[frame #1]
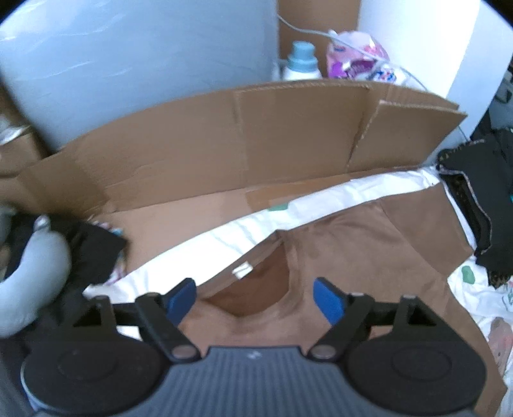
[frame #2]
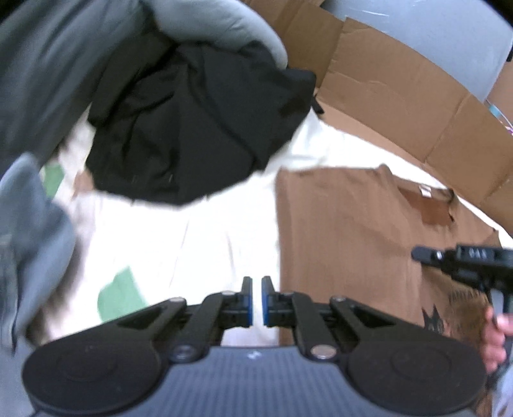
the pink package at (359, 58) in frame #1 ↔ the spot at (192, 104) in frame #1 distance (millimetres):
287
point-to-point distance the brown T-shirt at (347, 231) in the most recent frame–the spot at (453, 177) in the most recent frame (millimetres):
440
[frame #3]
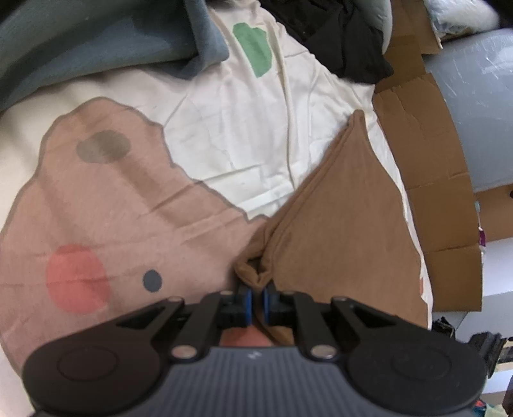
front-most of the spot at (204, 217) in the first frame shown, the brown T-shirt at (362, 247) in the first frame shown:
brown T-shirt at (362, 247) in the first frame shown
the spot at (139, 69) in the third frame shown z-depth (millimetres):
122
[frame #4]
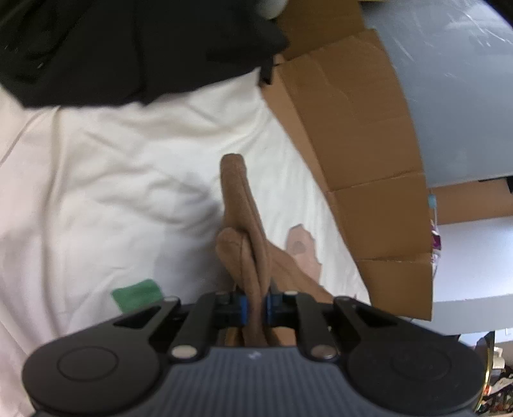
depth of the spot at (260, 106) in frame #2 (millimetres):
232
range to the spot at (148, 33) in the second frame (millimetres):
214
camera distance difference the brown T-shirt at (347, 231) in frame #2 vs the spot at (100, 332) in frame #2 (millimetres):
188
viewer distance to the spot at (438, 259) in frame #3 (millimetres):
573
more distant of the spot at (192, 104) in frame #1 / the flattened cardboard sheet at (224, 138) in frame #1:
flattened cardboard sheet at (224, 138) in frame #1
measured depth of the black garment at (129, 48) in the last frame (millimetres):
115
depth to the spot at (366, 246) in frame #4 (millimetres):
548
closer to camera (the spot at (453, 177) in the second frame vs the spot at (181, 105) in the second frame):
spot at (181, 105) in the second frame
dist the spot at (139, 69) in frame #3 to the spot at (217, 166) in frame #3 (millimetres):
92
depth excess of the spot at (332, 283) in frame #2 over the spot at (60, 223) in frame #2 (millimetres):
71
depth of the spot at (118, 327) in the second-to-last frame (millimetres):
70
